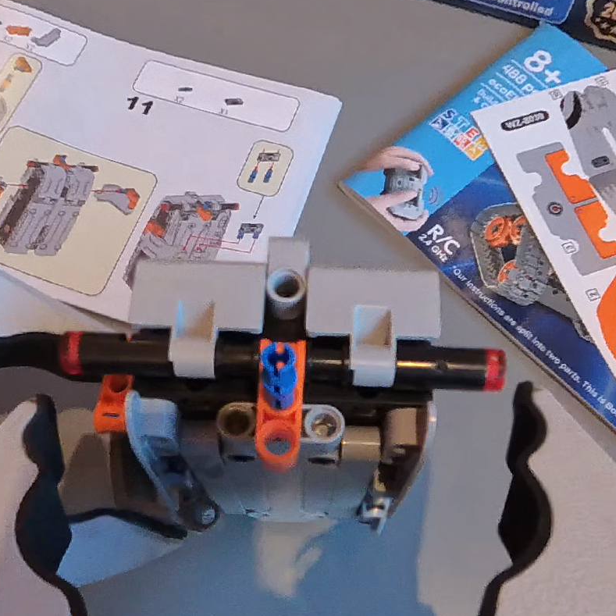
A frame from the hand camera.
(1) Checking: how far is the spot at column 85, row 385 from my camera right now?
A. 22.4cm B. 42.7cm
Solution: A. 22.4cm
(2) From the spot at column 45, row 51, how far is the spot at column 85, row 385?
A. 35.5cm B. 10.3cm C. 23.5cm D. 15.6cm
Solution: D. 15.6cm
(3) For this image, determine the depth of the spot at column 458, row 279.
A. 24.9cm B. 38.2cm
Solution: A. 24.9cm
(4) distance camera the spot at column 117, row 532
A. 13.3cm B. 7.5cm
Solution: A. 13.3cm
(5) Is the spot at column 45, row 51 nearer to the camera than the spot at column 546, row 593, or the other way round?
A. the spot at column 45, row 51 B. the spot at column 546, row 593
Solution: B. the spot at column 546, row 593
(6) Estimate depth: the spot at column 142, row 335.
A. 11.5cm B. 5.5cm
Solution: A. 11.5cm
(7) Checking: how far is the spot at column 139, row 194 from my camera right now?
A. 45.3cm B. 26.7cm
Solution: B. 26.7cm
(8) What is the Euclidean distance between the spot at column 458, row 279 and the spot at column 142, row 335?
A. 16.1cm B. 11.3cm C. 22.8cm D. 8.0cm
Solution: A. 16.1cm
